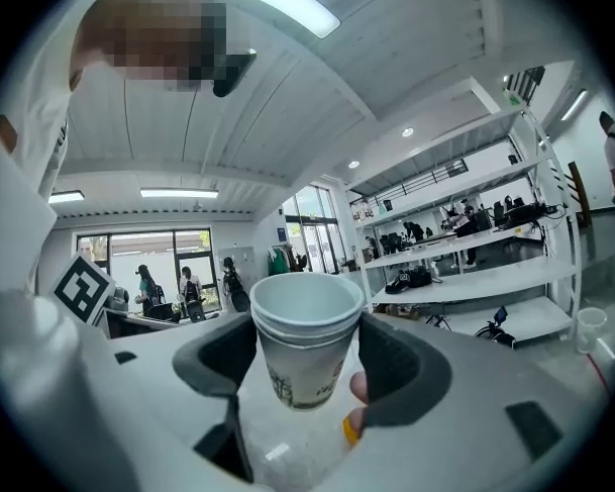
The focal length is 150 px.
Find the depth of the spot at x=205, y=181.
228 cm
How distant is the spot at x=349, y=137 from the spot at x=231, y=225?
347 cm
What distance is there between the spot at x=332, y=218 and the spot at x=418, y=298?
666 cm
distance camera the spot at x=441, y=206
137 cm
What's the camera depth reading for the spot at x=192, y=212?
314 cm
How far does the spot at x=192, y=212 sit from the spot at x=205, y=181?
136 cm
Check which of the spot at x=231, y=225 and the spot at x=418, y=298 is farther from the camera.
the spot at x=231, y=225
How far into the scene is the spot at x=332, y=218, counting from the camera?
752 cm
